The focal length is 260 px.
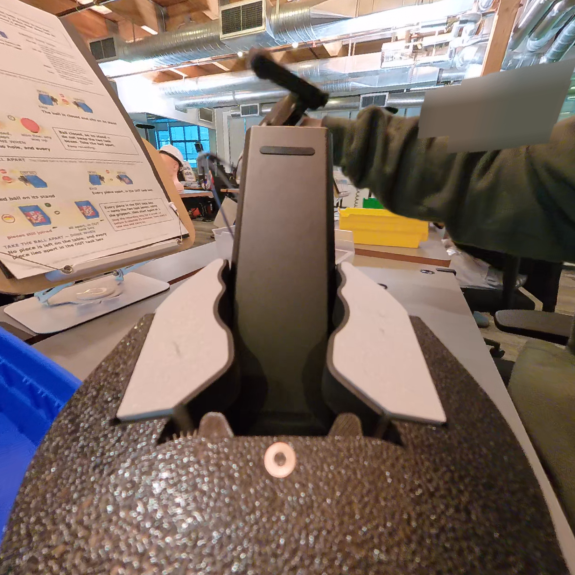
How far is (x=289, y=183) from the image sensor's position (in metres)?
0.129

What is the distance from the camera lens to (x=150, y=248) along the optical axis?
42.7 cm

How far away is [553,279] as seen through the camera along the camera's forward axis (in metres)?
0.990

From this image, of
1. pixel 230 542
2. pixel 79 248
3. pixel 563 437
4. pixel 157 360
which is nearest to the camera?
pixel 230 542

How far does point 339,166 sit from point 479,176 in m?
0.201

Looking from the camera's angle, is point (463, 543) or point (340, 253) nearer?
point (463, 543)

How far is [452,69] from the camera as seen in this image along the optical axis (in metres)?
4.470

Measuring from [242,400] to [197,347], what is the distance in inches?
1.53

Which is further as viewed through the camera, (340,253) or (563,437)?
(340,253)

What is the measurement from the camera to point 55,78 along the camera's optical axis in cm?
39.2

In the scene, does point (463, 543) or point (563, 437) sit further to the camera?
point (563, 437)

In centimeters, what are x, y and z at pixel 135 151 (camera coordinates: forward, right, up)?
(47.2, -28.7, 25.9)

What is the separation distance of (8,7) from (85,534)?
698 millimetres

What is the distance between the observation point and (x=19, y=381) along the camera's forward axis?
19.9 cm

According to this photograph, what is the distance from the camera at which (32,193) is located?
322 mm

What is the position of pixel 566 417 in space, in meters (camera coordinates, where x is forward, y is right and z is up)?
(0.249, 0.261, -0.120)

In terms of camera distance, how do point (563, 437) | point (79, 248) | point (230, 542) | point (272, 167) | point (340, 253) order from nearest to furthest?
point (230, 542)
point (272, 167)
point (563, 437)
point (79, 248)
point (340, 253)

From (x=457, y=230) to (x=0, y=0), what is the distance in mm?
782

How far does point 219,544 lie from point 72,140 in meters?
0.538

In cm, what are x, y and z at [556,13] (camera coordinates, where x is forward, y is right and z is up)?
(248.2, 258.9, 265.1)

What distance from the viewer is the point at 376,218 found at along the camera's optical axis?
85.1cm

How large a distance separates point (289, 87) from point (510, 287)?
3.437ft

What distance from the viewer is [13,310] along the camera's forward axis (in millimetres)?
421
